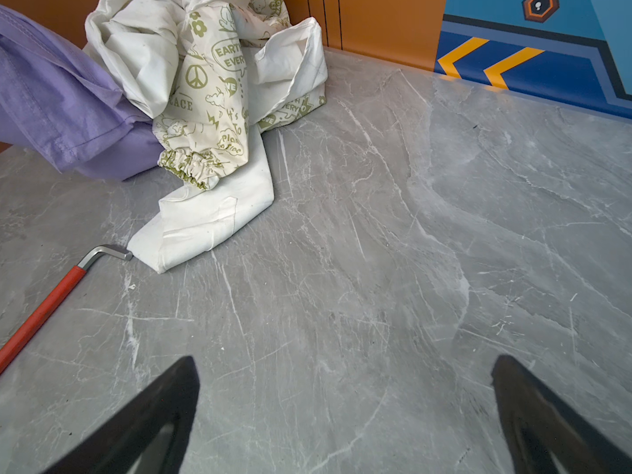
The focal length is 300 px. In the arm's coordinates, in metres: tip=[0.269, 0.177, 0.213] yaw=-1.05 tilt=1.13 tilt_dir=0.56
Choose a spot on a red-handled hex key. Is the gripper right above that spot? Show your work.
Red-handled hex key: at (9, 347)
Spot straight below the gripper: (361, 418)
Error right in the image: about -0.352 m
Error up in the image: about 0.056 m
Image right, in the arm's axes = (cos(yaw), sin(yaw)) = (cos(-1.05), sin(-1.05)) = (0.498, -0.867)
Image up, in the arm's axes = (-sin(yaw), cos(yaw)) = (0.867, 0.498)
Move = error right * image right + error up * image up = -0.352 * (0.498, -0.867) + 0.056 * (0.867, 0.498) = (-0.127, 0.333) m
Goal = tip + move = (0.269, 0.177) + (-0.127, 0.333) = (0.142, 0.510) m
Length of the move = sqrt((-0.127)^2 + 0.333^2) = 0.356 m
Lined up (within 0.02 m)? 0.356 >= 0.02, so no
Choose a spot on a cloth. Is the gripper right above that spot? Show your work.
Cloth: at (32, 91)
Spot straight below the gripper: (361, 418)
Error right in the image: about -0.333 m
Error up in the image: about 0.260 m
Image right, in the arm's axes = (cos(yaw), sin(yaw)) = (cos(-1.05), sin(-1.05)) = (0.498, -0.867)
Image up, in the arm's axes = (-sin(yaw), cos(yaw)) = (0.867, 0.498)
Move = error right * image right + error up * image up = -0.333 * (0.498, -0.867) + 0.260 * (0.867, 0.498) = (0.060, 0.418) m
Goal = tip + move = (0.269, 0.177) + (0.060, 0.418) = (0.329, 0.595) m
Length of the move = sqrt(0.060^2 + 0.418^2) = 0.422 m
Lined up (within 0.02 m)? 0.422 >= 0.02, so no
